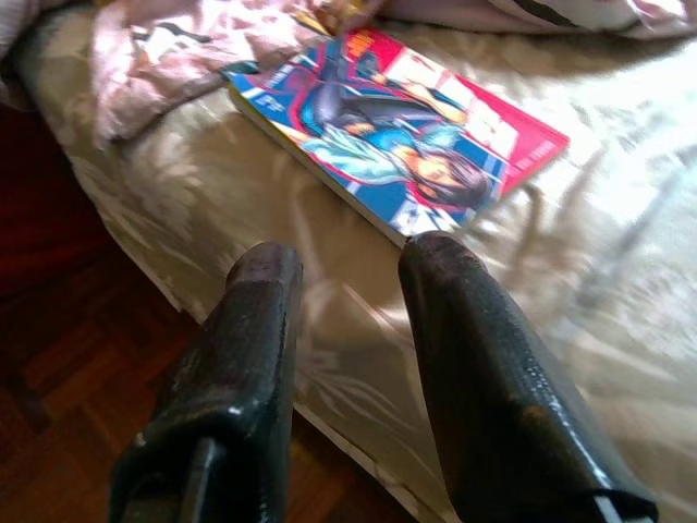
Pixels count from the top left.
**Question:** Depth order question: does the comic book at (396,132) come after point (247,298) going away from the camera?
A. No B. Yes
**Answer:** B

